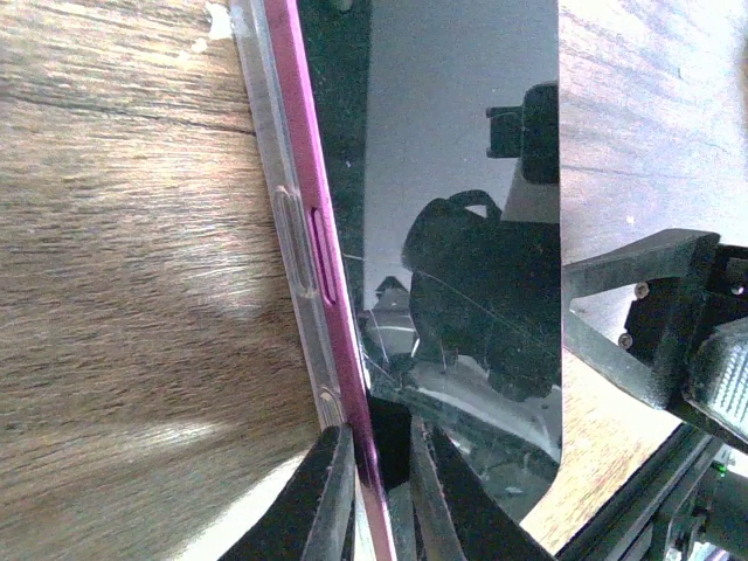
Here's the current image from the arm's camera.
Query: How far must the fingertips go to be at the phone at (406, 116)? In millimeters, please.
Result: ~67 mm
